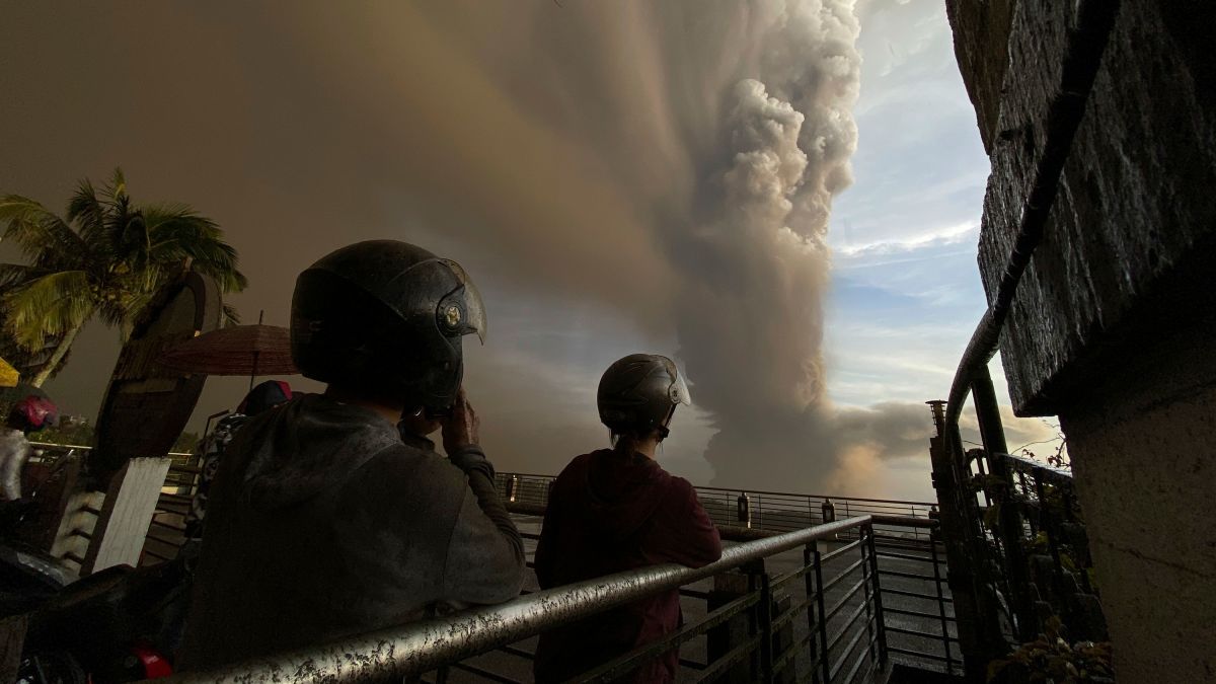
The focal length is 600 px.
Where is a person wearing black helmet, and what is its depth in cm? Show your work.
Location: (355, 470)
Endpoints: (286, 649), (436, 258)
Apparent size = sqrt((436 - 286)**2 + (649 - 258)**2) = 419 px
Physical size ~ 66.1 cm
Distance from the camera = focal length * physical size / apparent size = 600 * 66.1 / 419 = 94.7 cm
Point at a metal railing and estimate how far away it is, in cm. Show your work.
Location: (770, 617)
Endpoints: (181, 676), (882, 598)
Apparent size = sqrt((882 - 181)**2 + (676 - 598)**2) = 705 px
Physical size ~ 197.6 cm
Distance from the camera = focal length * physical size / apparent size = 600 * 197.6 / 705 = 168.2 cm
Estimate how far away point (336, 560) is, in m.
0.885
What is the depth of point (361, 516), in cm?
89.7
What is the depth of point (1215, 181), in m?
0.526
